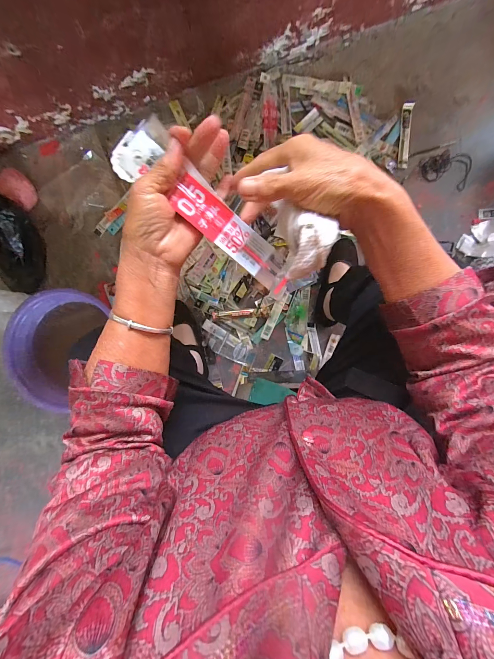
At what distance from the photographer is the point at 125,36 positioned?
1.804 ft

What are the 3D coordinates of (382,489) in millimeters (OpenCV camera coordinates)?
(89, 105, 178)

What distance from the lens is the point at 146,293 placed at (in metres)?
0.259

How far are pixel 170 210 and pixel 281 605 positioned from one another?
0.909 feet

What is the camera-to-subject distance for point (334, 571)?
4.90 inches

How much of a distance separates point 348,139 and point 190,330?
0.643 meters

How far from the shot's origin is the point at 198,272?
0.710m

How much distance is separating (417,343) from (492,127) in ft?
2.781

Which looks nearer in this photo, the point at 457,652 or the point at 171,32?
the point at 457,652

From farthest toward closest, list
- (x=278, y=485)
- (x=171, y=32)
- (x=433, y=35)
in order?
(x=433, y=35) → (x=171, y=32) → (x=278, y=485)

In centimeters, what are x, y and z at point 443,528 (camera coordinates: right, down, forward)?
(10.5, 10.6, 14.4)

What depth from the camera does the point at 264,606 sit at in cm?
11.5

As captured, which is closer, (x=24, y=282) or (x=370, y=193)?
(x=370, y=193)

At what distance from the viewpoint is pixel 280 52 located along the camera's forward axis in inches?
26.94

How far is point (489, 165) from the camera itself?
71.4 centimetres

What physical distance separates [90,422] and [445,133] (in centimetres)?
101.3

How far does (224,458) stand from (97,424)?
119mm

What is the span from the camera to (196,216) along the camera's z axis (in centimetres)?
25.9

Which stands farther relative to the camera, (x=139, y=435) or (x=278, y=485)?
(x=139, y=435)

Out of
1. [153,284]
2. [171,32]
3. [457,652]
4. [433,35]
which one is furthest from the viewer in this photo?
[433,35]

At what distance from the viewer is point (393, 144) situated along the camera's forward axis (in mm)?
712

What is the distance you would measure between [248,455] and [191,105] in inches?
33.99

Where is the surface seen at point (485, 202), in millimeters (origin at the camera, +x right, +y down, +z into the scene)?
(636, -337, 720)
